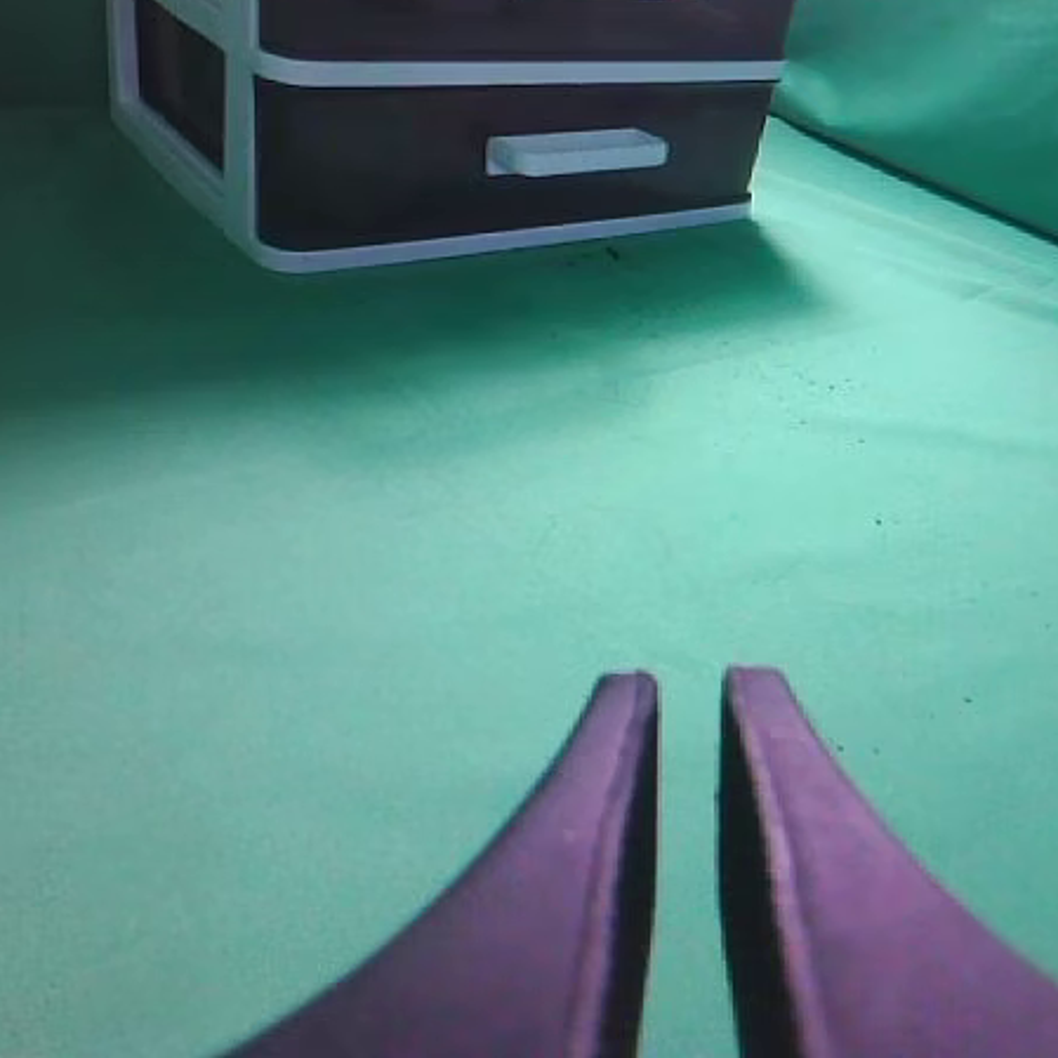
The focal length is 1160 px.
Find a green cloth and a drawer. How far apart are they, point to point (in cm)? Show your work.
Green cloth: at (291, 557), depth ≈ 39.6 cm
Drawer: at (359, 163), depth ≈ 57.7 cm
Difference across the image ≈ 18.1 cm
Depth difference = 57.7 − 39.6 = 18.1 cm
Straight-line distance = √(difference across the image² + depth difference²) = √(18.1² + 18.1²) = 25.6 cm
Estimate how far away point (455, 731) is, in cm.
34.4
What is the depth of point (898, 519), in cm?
49.4
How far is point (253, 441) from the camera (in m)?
0.449
